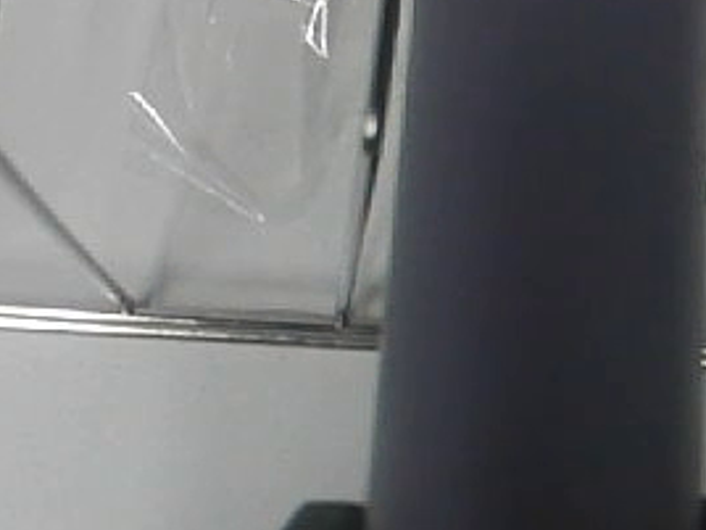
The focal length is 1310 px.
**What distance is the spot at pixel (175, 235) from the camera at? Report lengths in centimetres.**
23.0 cm

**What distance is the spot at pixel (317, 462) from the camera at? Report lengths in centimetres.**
22.5 cm

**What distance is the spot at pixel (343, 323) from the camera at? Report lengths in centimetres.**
22.6 cm

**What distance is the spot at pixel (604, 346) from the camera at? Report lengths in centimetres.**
10.5 cm

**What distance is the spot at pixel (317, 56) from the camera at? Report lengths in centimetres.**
23.4 cm

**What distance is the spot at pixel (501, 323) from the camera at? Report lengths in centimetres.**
10.6 cm

